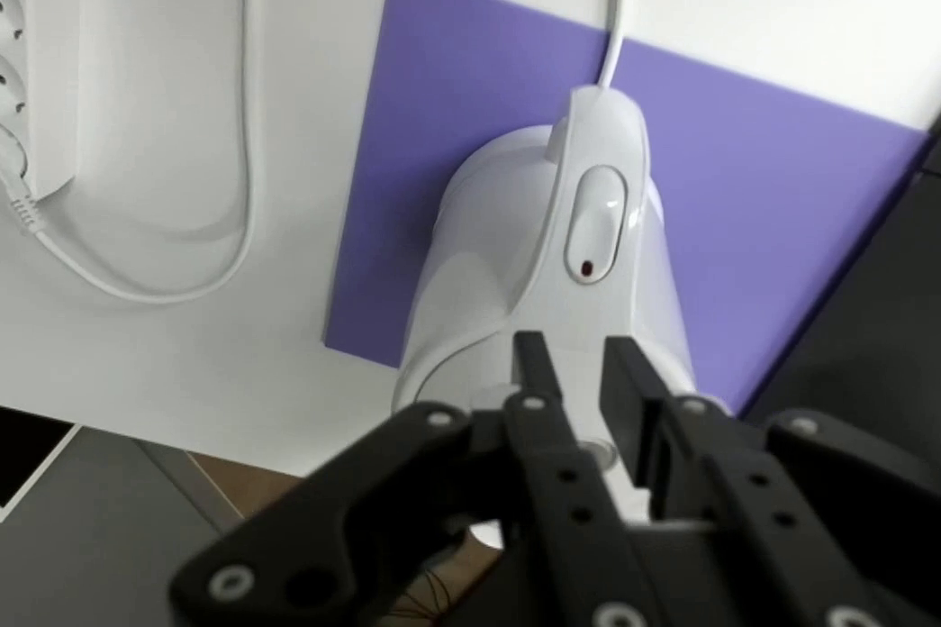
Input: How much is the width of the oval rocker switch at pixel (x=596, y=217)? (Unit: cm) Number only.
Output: 1.7
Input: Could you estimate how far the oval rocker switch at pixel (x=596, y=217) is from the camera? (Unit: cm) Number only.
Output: 21.7
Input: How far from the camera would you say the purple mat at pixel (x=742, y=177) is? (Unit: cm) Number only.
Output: 37.1
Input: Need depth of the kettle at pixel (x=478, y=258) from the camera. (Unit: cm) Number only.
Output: 27.4
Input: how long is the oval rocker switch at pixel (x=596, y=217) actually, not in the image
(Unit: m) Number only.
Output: 0.039
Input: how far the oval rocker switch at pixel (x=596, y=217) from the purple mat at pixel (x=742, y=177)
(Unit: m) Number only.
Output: 0.197
